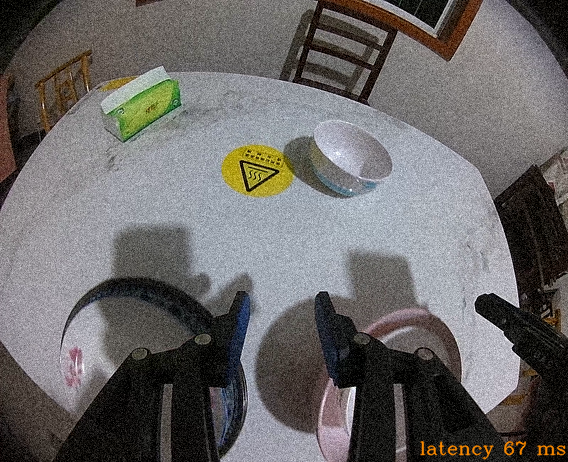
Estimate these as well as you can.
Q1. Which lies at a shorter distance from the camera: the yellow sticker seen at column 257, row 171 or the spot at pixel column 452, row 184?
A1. the yellow sticker seen at column 257, row 171

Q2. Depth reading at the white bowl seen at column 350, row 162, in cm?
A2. 31.2 cm

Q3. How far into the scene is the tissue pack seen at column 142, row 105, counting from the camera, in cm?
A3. 24.6 cm

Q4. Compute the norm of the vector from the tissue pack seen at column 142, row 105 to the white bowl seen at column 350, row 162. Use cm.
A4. 35.0 cm

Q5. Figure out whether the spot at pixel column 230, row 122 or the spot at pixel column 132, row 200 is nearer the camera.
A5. the spot at pixel column 132, row 200

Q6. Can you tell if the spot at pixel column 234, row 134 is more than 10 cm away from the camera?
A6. yes

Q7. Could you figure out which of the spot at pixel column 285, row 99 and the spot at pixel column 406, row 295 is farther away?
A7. the spot at pixel column 285, row 99

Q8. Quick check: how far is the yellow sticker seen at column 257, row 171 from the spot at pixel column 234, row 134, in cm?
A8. 8.8 cm

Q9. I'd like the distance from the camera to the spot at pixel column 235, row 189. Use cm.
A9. 26.0 cm

